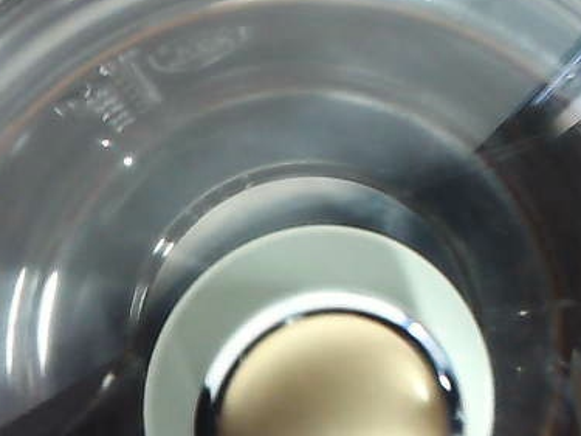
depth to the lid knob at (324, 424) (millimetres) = 117
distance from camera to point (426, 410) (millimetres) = 118
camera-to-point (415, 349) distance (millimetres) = 120
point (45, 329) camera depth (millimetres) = 245
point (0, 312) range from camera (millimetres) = 219
